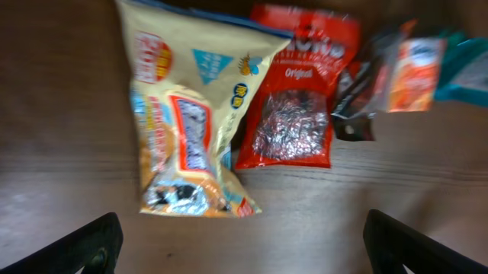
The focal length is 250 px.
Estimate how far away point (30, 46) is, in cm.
21.5
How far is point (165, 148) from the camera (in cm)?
23.8
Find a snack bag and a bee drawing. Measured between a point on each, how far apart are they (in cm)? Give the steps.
Snack bag: at (200, 52), depth: about 19.5 cm
Bee drawing: at (248, 65), depth: about 20.0 cm
Offset across the image: about 3.8 cm
Depth offset = 20.0 - 19.5 = 0.5 cm
Distance = sqrt(offset across the image^2 + depth offset^2) = sqrt(3.8^2 + 0.5^2) = 3.8 cm
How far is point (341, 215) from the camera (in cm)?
35.2
